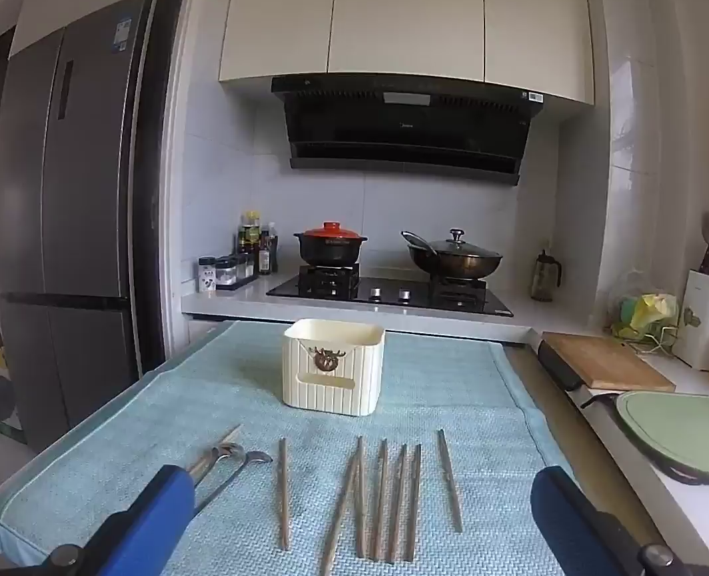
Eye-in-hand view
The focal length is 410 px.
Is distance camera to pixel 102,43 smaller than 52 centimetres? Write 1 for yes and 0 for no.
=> 0
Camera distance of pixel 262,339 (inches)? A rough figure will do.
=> Roughly 40 inches.
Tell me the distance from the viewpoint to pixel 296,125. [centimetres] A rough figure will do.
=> Roughly 146 centimetres.
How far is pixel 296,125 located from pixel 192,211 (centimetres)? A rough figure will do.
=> About 52 centimetres, straight-line.
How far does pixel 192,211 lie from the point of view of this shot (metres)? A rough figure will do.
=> Looks like 1.23 metres.
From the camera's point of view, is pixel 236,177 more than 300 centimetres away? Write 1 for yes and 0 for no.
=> 0
